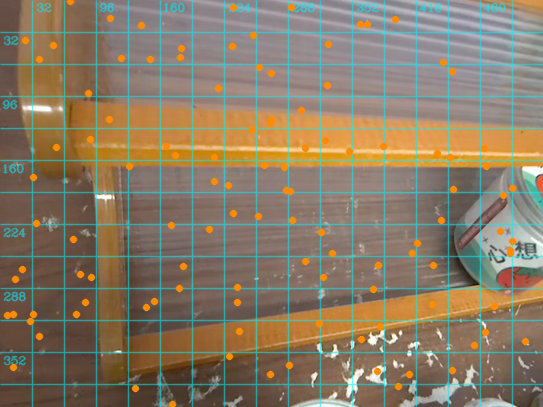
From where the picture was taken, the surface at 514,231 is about 26.7 cm away.
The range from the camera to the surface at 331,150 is 16.1 cm.
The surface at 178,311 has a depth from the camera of 27.2 cm.
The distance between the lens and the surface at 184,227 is 30.3 cm.
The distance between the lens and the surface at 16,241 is 27.9 cm.
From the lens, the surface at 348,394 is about 26.6 cm away.
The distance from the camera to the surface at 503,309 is 32.7 cm.
